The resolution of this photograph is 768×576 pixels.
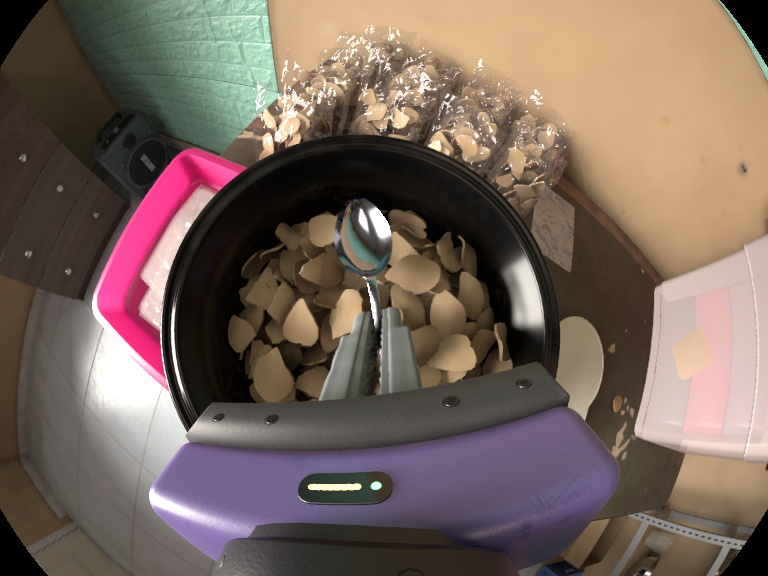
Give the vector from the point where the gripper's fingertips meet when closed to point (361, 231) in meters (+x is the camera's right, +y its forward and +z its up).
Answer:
(-0.015, 0.020, 0.070)

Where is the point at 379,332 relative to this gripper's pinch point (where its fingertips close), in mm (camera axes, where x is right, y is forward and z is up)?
(0, -6, -4)

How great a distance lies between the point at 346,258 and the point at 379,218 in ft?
0.132

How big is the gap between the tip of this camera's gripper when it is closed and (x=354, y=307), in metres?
0.034

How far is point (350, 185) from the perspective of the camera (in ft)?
0.827

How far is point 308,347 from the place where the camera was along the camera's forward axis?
0.251 m

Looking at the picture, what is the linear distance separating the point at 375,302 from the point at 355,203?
80 millimetres

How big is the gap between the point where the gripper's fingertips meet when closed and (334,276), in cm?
7.5

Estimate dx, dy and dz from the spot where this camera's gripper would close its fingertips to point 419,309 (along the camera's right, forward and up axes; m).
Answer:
(0.032, 0.033, 0.009)

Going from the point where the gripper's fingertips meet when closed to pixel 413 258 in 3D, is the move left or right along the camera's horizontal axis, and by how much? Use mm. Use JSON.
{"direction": "right", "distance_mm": 27}

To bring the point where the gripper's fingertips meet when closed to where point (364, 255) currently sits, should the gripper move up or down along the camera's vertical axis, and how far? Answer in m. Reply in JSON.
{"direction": "up", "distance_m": 0.051}

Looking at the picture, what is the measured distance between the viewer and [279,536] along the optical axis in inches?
1.09

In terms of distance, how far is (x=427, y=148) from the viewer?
0.745 ft

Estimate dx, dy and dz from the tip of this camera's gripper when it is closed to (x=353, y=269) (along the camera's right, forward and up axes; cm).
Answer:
(-1.9, 0.6, 3.9)

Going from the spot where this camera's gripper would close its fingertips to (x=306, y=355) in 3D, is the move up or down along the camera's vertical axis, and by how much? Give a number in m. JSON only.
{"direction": "down", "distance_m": 0.037}

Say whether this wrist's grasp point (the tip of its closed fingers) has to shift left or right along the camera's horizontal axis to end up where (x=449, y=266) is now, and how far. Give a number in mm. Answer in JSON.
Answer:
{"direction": "right", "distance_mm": 61}

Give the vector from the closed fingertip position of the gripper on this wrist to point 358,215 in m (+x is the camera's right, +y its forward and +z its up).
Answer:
(-0.017, 0.020, 0.083)

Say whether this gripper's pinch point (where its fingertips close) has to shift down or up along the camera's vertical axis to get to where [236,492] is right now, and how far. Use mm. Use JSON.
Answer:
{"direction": "down", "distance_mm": 18}

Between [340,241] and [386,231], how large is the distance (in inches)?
1.39

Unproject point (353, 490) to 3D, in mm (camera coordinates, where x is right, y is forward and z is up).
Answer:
(-6, 40, -38)
